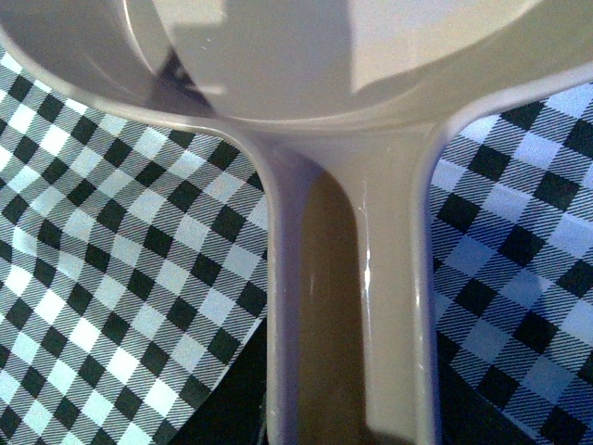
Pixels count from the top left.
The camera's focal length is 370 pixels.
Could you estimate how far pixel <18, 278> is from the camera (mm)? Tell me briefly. Maybe 158mm.
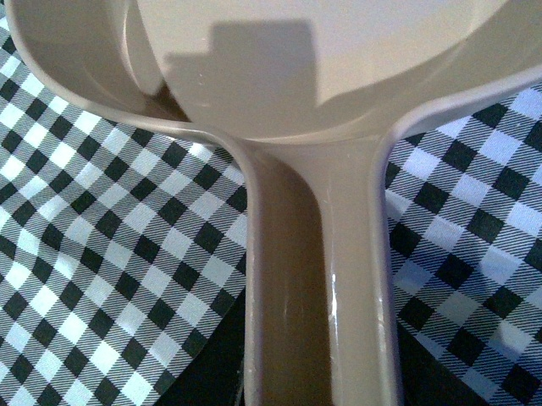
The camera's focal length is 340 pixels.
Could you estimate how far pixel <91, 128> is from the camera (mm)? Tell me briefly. Maybe 170mm.
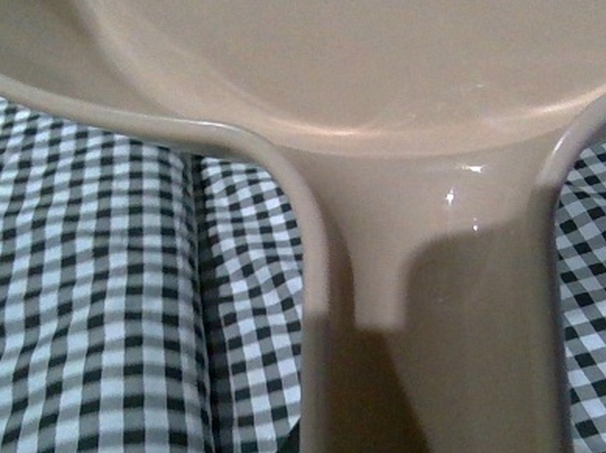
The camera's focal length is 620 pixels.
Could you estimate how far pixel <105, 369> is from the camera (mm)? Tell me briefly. Maybe 331mm.
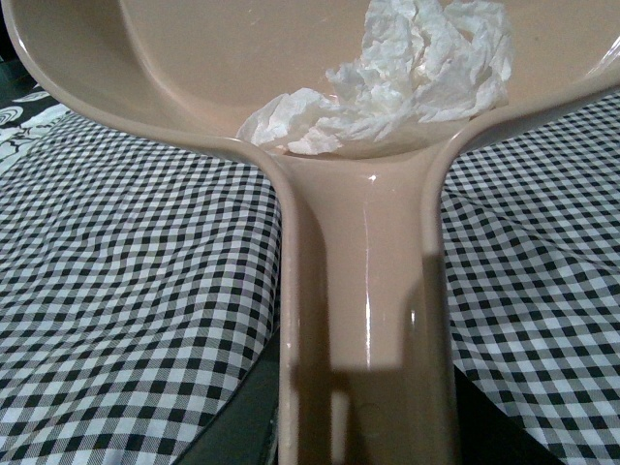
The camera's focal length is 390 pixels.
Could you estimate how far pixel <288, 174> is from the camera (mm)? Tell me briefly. Maybe 82mm.
